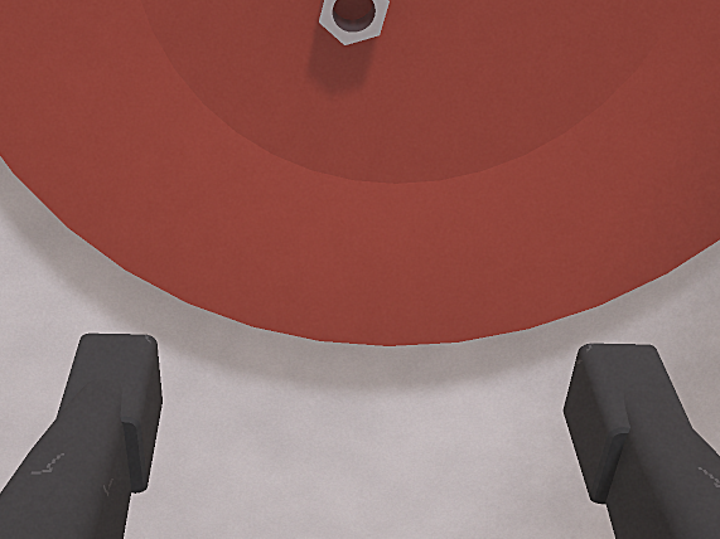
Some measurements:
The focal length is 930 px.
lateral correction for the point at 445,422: 4.4 cm right
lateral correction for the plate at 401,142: 1.9 cm right
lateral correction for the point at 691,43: 9.3 cm right
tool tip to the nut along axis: 13.1 cm
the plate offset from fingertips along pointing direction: 13.6 cm
